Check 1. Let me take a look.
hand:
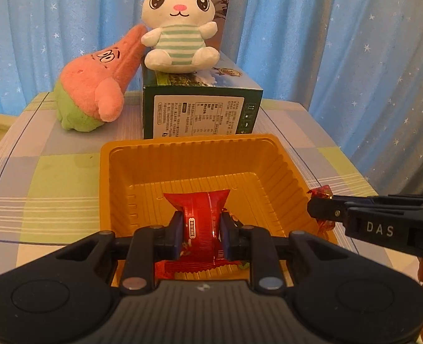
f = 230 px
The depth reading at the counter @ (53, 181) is 31 cm.
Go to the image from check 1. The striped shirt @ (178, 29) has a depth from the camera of 30 cm.
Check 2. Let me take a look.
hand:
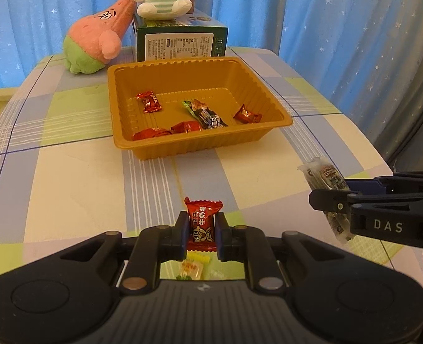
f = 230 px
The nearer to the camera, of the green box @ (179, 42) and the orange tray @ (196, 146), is the orange tray.
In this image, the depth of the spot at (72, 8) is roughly 56 cm.
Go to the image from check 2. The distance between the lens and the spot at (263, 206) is 31 cm.
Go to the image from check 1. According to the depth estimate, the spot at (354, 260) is 7 cm from the camera.
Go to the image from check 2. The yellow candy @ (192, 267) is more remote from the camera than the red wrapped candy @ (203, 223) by 9 cm.
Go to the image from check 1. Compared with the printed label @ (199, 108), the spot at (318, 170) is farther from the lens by 8 cm.
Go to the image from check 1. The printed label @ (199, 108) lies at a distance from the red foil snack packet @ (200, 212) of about 26 cm.
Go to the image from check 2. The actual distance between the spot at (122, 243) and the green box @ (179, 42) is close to 46 cm.
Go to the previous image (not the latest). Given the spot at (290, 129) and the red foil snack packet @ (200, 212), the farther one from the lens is the spot at (290, 129).
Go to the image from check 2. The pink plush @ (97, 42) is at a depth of 41 cm.
